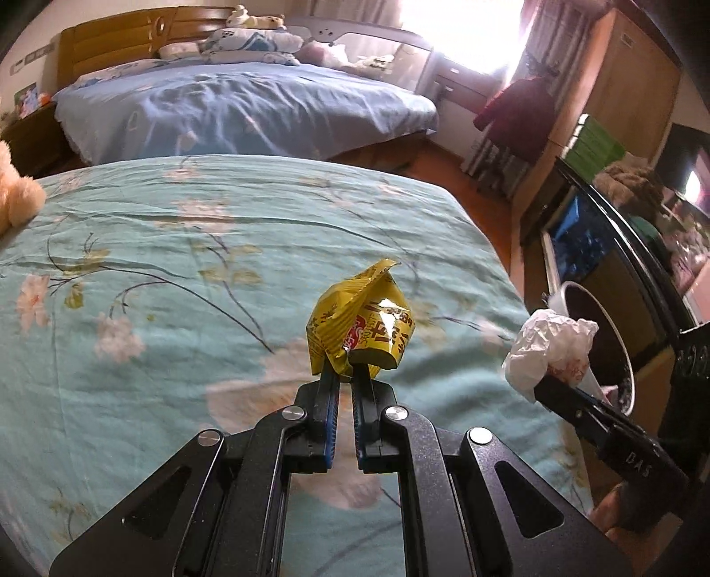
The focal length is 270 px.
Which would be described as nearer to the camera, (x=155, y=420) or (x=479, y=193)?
(x=155, y=420)

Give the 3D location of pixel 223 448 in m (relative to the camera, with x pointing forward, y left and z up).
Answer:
(0.064, 0.034, -0.045)

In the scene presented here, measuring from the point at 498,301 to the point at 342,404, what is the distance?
0.198 m

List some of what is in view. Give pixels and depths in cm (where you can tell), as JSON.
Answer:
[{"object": "yellow wrapper", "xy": [362, 323], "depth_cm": 10.2}, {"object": "teddy bear", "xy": [16, 195]}]

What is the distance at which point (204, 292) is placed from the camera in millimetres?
177

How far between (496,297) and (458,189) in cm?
182.5

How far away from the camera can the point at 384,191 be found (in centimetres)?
33.3

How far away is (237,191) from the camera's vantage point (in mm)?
262

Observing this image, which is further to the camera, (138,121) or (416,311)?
(138,121)

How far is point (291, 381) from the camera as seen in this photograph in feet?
0.504

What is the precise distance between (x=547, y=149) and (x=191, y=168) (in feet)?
7.076

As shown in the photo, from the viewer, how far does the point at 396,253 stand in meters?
0.256

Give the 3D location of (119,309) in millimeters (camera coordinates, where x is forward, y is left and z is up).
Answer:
(146, 157, -12)

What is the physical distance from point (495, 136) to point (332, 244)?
82.97 inches

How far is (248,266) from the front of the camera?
0.202 metres

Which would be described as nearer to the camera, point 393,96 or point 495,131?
point 393,96

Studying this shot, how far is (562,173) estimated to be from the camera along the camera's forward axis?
3.067 ft

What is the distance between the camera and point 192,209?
229 millimetres
